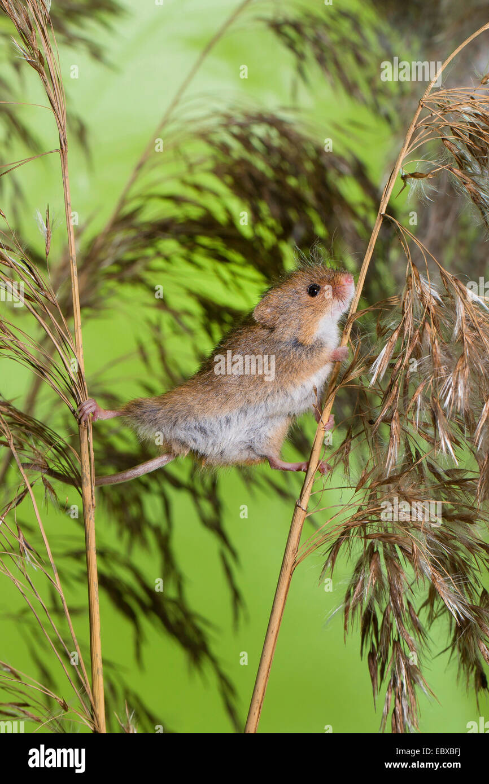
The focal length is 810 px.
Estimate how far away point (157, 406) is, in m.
0.17
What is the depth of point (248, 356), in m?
0.18
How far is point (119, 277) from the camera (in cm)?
25.2
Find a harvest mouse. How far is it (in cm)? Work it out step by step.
Location: (249, 381)
Opposite edges: (96, 484), (353, 291)
Size in the image = √((353 - 96)² + (484 - 291)²) = 321 px
Actual size ≈ 7.0 cm
Distance from the camera = focal length · actual size / size in the image = 810 · 7.0 / 321 = 17.7 cm
